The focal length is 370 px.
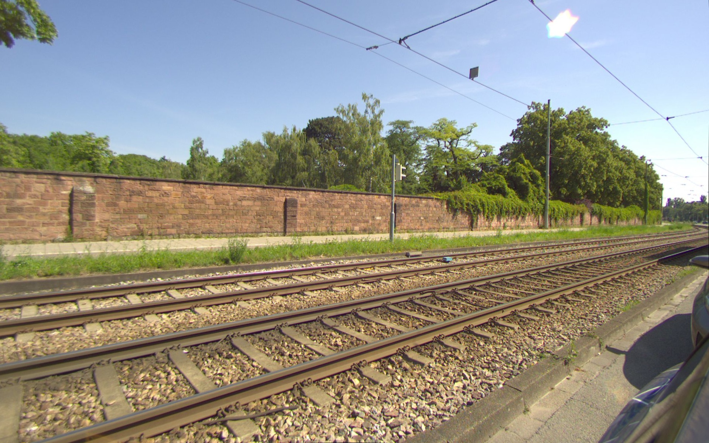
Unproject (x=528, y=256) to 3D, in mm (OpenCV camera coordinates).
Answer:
(6242, 1296, 12774)

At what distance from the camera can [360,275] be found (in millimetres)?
8724

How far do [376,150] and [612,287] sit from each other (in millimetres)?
32075

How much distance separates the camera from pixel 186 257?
8.24 metres

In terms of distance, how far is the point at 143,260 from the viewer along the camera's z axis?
7564 mm

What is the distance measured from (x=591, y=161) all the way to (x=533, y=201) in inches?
753

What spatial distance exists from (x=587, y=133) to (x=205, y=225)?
195 ft

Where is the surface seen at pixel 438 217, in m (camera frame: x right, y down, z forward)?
(5.57, 0.00, 22.95)

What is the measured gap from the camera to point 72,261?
23.3 ft

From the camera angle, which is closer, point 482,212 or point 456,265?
point 456,265

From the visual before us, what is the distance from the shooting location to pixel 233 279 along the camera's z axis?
7458 millimetres

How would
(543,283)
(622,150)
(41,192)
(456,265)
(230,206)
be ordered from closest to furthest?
(543,283), (456,265), (41,192), (230,206), (622,150)

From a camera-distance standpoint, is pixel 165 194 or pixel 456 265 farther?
pixel 165 194

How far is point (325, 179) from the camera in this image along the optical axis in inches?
1836

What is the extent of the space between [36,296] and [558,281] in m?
10.1

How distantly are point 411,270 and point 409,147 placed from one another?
65808 millimetres

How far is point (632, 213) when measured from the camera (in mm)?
61115

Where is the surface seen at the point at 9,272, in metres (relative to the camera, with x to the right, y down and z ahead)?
(-5.71, 0.89, 6.14)

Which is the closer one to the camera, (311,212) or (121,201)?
(121,201)

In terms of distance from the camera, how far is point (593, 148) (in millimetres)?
53154

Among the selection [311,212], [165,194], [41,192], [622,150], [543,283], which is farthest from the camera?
[622,150]

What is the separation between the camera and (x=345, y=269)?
9.39 meters

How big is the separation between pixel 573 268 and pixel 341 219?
10.1 meters
